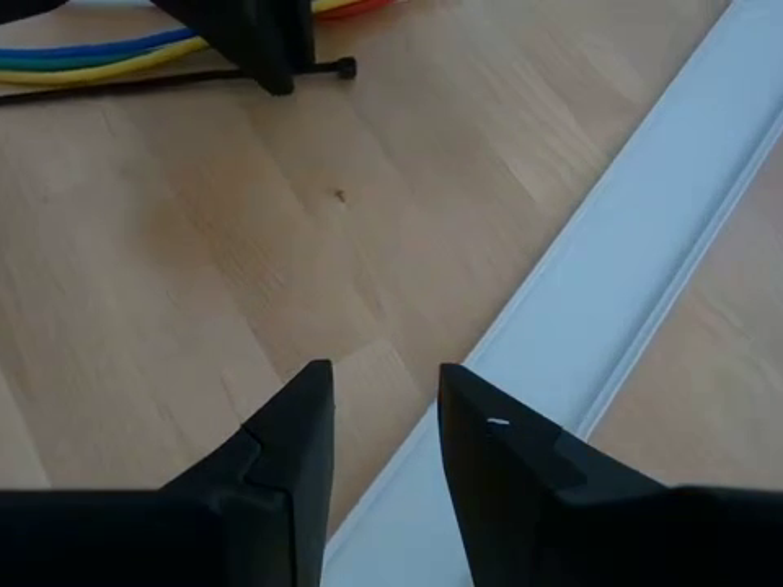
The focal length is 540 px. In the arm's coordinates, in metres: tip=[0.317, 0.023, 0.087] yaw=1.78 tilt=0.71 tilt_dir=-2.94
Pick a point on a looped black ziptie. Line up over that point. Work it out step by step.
Looped black ziptie: at (343, 67)
Spot straight below the gripper: (355, 431)
Error right in the picture: about -0.004 m
Error up in the picture: about 0.159 m
Picture right, in the arm's axes = (cos(yaw), sin(yaw)) = (cos(1.78), sin(1.78)) = (-0.208, 0.978)
Picture up, in the arm's axes = (-sin(yaw), cos(yaw)) = (-0.978, -0.208)
Move = error right * picture right + error up * picture up = -0.004 * (-0.208, 0.978) + 0.159 * (-0.978, -0.208) = (-0.155, -0.037) m
Goal = tip + move = (0.317, 0.023) + (-0.155, -0.037) = (0.162, -0.014) m
Length of the move = sqrt((-0.155)^2 + (-0.037)^2) = 0.159 m
Lined up before the move (within 0.02 m)? 0.159 >= 0.02, so no
